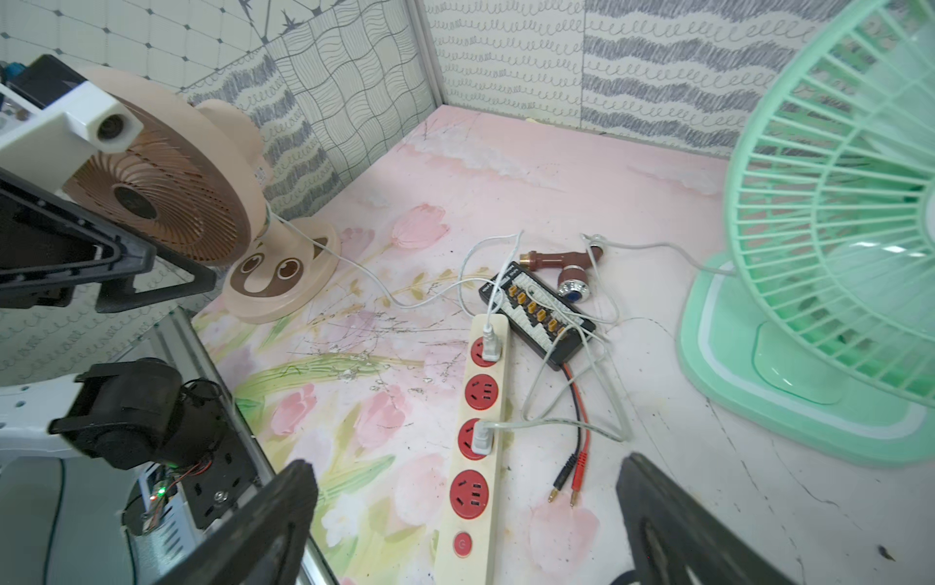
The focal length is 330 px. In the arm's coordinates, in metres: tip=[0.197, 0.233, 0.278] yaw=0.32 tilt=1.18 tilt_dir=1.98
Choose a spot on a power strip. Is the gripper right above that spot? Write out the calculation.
Power strip: at (465, 533)
Going straight down, the gripper lands at: (528, 548)
Error right in the image ~ -0.051 m
Error up in the image ~ 0.008 m
Image right, in the arm's axes = (cos(yaw), sin(yaw)) = (cos(0.32), sin(0.32)) = (0.949, 0.315)
Image up, in the arm's axes = (-sin(yaw), cos(yaw)) = (-0.315, 0.949)
Move = error right * image right + error up * image up = -0.051 * (0.949, 0.315) + 0.008 * (-0.315, 0.949) = (-0.051, -0.008) m
New position = tip + move = (0.197, 0.233) + (-0.051, -0.008) = (0.146, 0.225) m
Length of the move = sqrt((-0.051)**2 + (-0.008)**2) = 0.052 m
Lined up (within 0.02 m)? 0.052 >= 0.02, so no
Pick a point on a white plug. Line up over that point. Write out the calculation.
White plug: at (482, 441)
Going straight down, the gripper lands at: (528, 548)
Error right in the image ~ -0.031 m
Error up in the image ~ 0.074 m
Image right, in the arm's axes = (cos(yaw), sin(yaw)) = (cos(0.32), sin(0.32)) = (0.949, 0.315)
Image up, in the arm's axes = (-sin(yaw), cos(yaw)) = (-0.315, 0.949)
Move = error right * image right + error up * image up = -0.031 * (0.949, 0.315) + 0.074 * (-0.315, 0.949) = (-0.053, 0.060) m
New position = tip + move = (0.197, 0.233) + (-0.053, 0.060) = (0.144, 0.293) m
Length of the move = sqrt((-0.053)**2 + 0.060**2) = 0.080 m
Lined up to begin with (within 0.02 m)? 0.080 >= 0.02, so no
